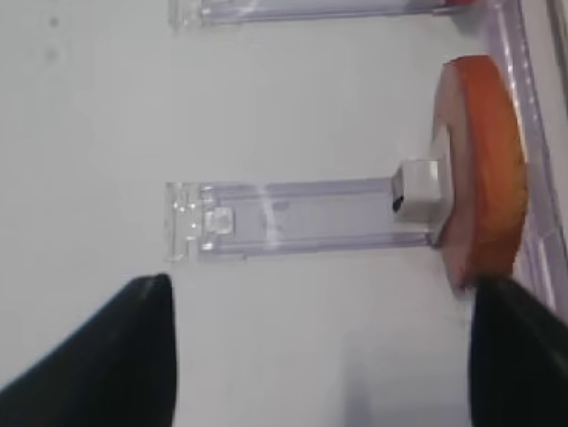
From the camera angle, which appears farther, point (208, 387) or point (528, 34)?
point (528, 34)

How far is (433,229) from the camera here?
342mm

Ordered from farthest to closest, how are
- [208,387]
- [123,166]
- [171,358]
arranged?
1. [123,166]
2. [208,387]
3. [171,358]

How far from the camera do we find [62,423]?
0.08m

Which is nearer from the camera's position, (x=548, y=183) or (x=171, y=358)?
(x=171, y=358)

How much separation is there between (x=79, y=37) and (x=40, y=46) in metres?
0.02

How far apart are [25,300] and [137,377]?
10.72 inches

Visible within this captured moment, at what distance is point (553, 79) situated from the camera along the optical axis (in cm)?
37.7

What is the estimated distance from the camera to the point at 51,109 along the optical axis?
38.3cm

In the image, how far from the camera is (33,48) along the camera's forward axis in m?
0.39

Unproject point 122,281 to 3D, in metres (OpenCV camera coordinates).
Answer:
(-0.074, 0.031, 0.356)

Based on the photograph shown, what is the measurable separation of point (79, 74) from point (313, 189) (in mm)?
136

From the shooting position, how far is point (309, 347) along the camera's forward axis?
1.128 feet

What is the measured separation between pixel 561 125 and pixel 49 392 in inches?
13.16

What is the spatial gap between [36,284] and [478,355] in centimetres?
28.0

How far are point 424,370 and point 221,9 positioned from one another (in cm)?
21.0

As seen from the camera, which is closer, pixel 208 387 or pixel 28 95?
pixel 208 387

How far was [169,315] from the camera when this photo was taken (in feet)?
0.39

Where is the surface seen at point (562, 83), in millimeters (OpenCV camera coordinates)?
(143, -66, 376)

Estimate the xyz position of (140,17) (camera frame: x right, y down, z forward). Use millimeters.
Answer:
(-76, -104, 396)

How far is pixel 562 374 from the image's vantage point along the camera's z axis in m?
0.09

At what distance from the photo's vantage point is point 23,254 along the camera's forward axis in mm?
361

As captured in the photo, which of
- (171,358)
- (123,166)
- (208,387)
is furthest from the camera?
(123,166)
